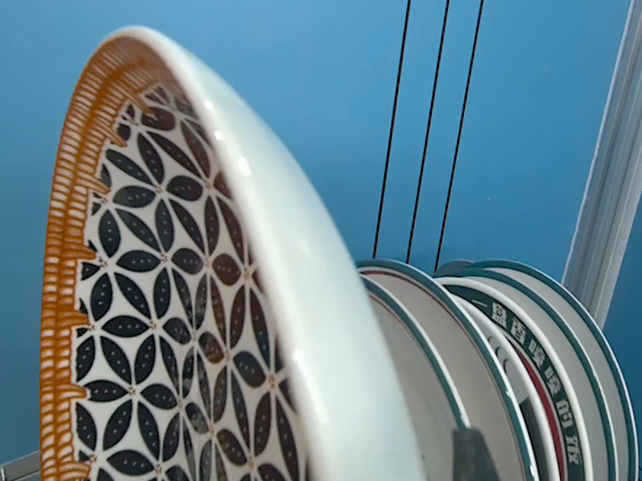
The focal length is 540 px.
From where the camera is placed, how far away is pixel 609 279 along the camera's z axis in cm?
58.1

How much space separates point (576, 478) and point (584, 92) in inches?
20.73

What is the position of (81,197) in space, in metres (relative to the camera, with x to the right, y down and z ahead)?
(-0.076, -0.015, 0.199)

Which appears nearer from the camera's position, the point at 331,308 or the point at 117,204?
the point at 331,308

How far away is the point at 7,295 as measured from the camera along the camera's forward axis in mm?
451

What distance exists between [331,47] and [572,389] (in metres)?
0.29

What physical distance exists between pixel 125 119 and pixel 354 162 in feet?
1.03

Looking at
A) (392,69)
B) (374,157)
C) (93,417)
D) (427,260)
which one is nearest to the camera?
(93,417)

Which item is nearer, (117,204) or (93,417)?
(117,204)

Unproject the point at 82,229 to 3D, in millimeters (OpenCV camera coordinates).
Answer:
(-77, -6, 204)

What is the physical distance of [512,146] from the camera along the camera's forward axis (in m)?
0.52

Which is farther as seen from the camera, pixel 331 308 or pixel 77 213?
pixel 77 213

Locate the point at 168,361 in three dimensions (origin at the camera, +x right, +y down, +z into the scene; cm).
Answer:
(-5.0, 3.7, 21.2)

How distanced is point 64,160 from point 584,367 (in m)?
0.25

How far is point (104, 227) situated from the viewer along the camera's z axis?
0.20 metres

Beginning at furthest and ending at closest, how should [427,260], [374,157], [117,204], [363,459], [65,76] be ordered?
[427,260] > [374,157] > [65,76] > [117,204] > [363,459]

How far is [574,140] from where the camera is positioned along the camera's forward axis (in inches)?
21.07

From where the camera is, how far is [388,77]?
0.45 m

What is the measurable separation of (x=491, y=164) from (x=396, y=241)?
0.12 m

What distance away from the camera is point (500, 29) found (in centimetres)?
45.6

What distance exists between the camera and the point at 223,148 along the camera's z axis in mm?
79

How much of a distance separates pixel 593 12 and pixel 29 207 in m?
0.51

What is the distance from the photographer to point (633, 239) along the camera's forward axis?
55.2 centimetres
